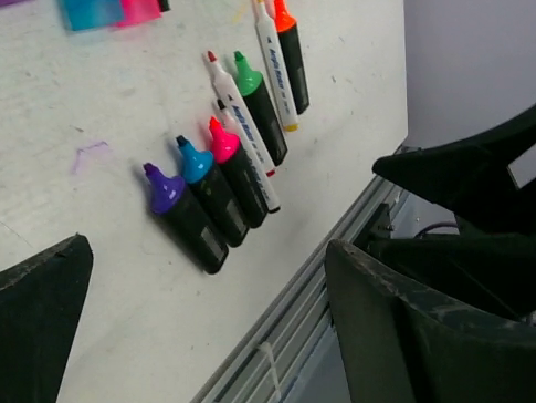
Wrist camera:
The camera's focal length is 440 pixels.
[request] side-to-side offset of the blue plastic pen cap seen at (91,6) from fingertips
[reply] Left by 2.1 inches
[request] What's the forward offset of the blue plastic pen cap seen at (91,6) from the fingertips along the tool axis?
[reply] 4.2 inches
